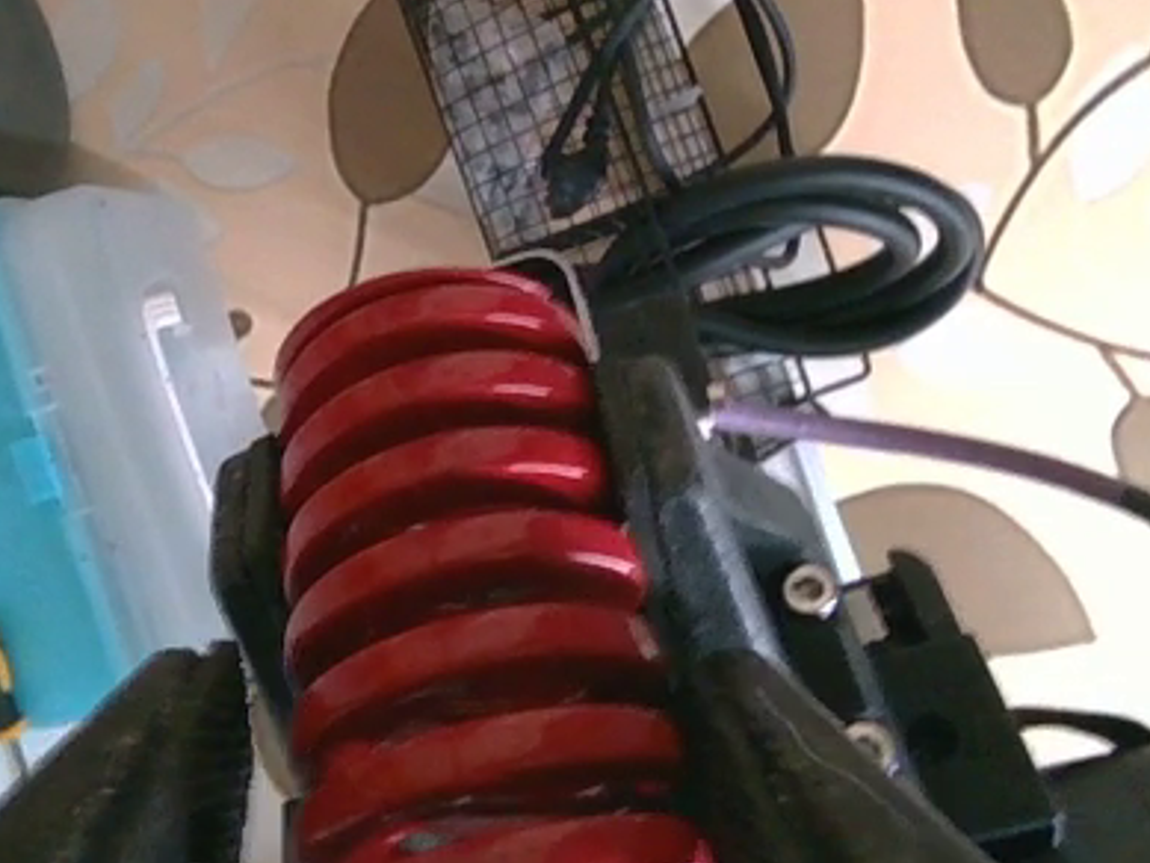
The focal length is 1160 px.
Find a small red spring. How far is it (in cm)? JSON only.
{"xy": [489, 843], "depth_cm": 7.4}
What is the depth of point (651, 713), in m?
0.083
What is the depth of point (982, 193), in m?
0.618
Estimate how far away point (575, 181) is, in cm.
52.9
